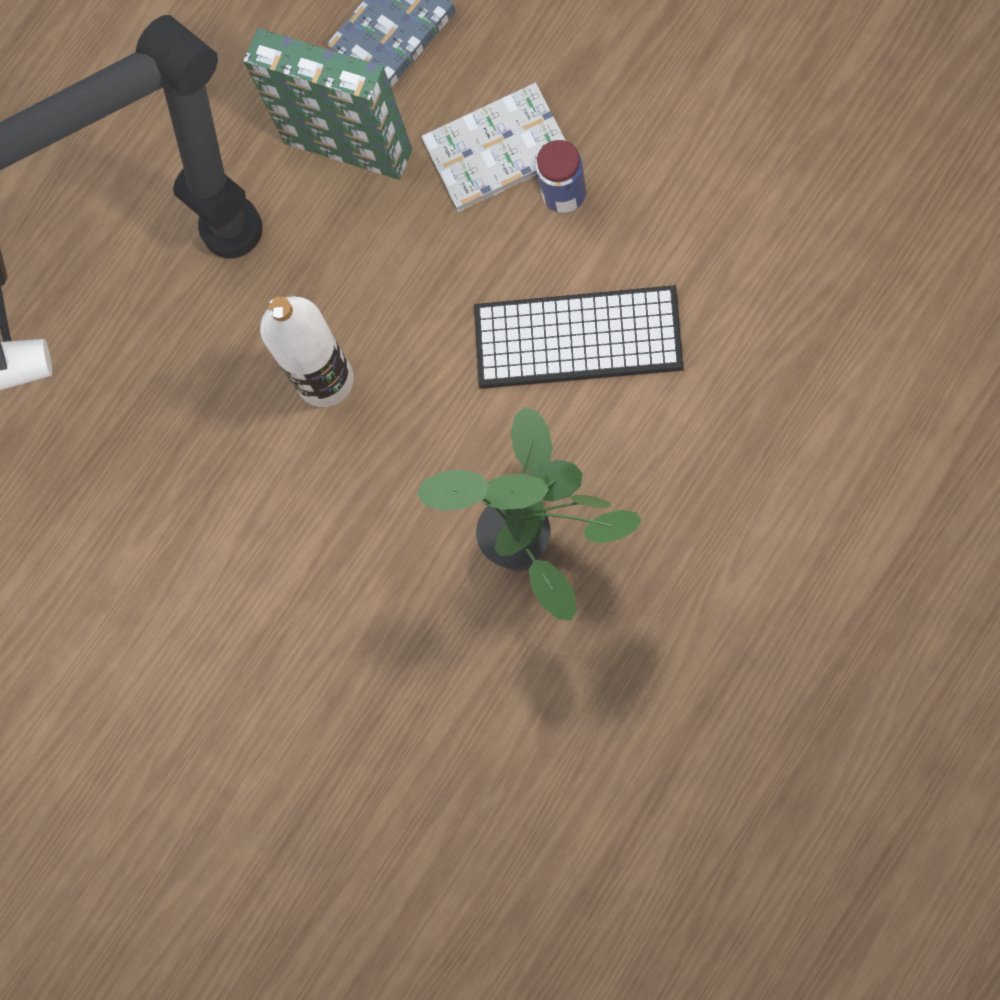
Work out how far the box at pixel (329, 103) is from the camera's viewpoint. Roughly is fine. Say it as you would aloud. two hundred seventy centimetres
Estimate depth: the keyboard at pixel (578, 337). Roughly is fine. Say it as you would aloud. two hundred seventy-eight centimetres
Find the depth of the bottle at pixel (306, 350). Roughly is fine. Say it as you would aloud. two hundred fifty-nine centimetres
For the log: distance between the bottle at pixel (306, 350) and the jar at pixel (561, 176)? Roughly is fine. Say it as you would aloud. forty-six centimetres
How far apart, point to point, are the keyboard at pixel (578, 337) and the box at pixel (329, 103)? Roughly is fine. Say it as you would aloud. forty-nine centimetres
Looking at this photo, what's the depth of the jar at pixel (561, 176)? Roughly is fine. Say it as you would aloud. two hundred seventy-three centimetres
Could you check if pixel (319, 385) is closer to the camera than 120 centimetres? no
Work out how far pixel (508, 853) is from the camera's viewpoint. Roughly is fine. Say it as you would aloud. two hundred sixty-two centimetres
